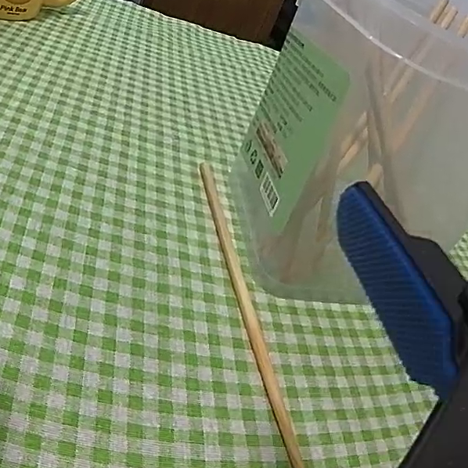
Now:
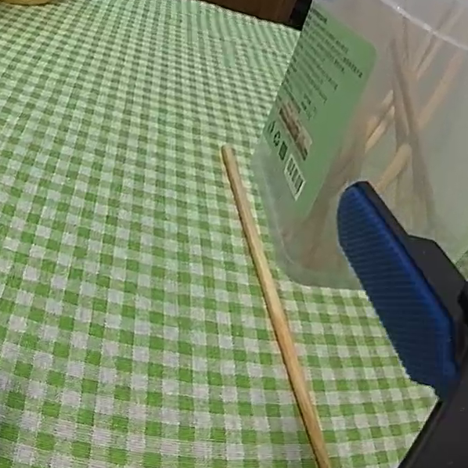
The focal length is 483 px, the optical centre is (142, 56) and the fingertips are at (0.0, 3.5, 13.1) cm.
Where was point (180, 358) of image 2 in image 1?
[160, 365]
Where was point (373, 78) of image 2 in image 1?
[347, 102]
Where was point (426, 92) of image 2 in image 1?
[399, 115]
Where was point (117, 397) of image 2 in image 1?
[101, 400]
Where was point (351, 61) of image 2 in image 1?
[326, 85]
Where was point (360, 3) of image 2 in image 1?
[336, 29]
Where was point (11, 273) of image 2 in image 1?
out of view
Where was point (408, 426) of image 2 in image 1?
[379, 432]
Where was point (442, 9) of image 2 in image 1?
[414, 38]
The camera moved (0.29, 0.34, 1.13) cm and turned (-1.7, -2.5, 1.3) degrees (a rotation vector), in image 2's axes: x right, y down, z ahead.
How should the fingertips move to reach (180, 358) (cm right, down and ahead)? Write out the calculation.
In image 1: (160, 365)
Lens distortion: too large to triangulate
Depth ≈ 18.3 cm
Right of the camera ≈ 1.7 cm
Down from the camera ≈ 13.4 cm
Offset = (right, down, depth) − fingertips = (1.7, 13.4, 18.3) − (0.0, 3.5, 13.1) = (1.7, 9.9, 5.2) cm
Between the fingers? no
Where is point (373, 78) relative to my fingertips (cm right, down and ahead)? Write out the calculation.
In image 1: (347, 102)
Lens distortion: too large to triangulate
Depth ≈ 20.3 cm
Right of the camera ≈ 10.6 cm
Down from the camera ≈ 1.0 cm
Offset = (right, down, depth) − fingertips = (10.6, 1.0, 20.3) − (0.0, 3.5, 13.1) = (10.6, -2.5, 7.2) cm
Between the fingers? no
